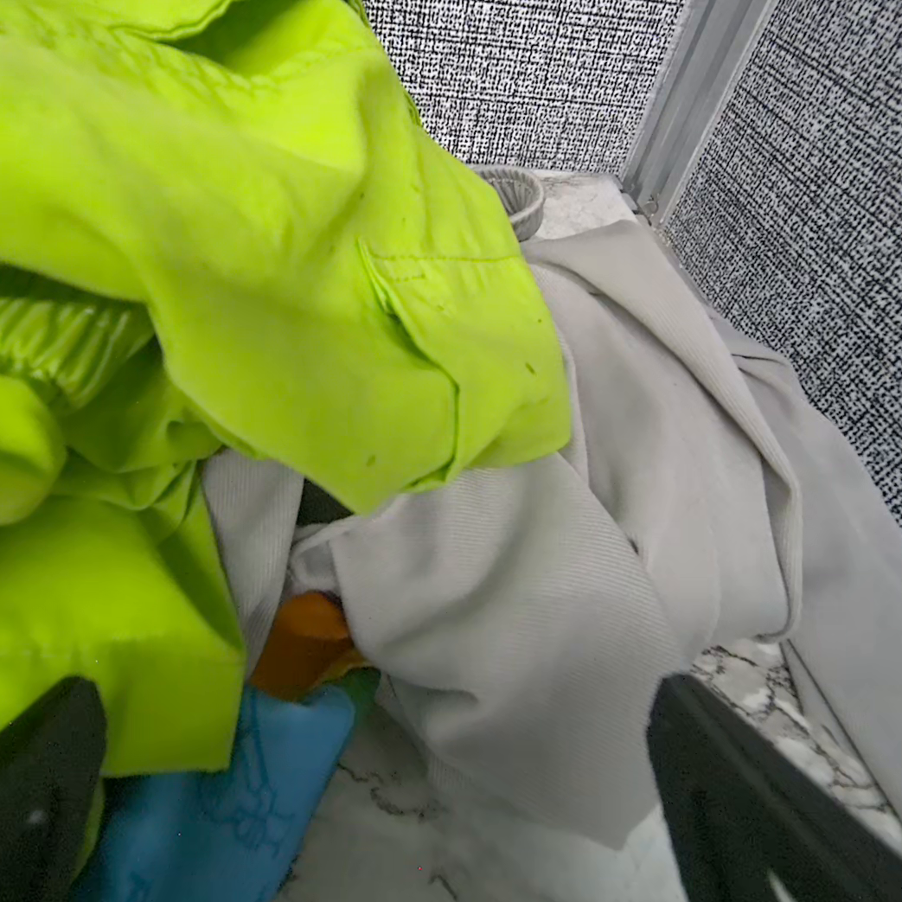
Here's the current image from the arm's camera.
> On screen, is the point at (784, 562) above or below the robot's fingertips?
Above
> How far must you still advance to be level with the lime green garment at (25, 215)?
Approximately 1.2 cm
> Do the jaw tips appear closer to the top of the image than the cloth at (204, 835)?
Yep
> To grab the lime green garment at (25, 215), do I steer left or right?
Left
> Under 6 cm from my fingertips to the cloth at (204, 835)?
Yep
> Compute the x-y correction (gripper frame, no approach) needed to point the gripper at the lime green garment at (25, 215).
4.3 cm to the left, 7.2 cm up
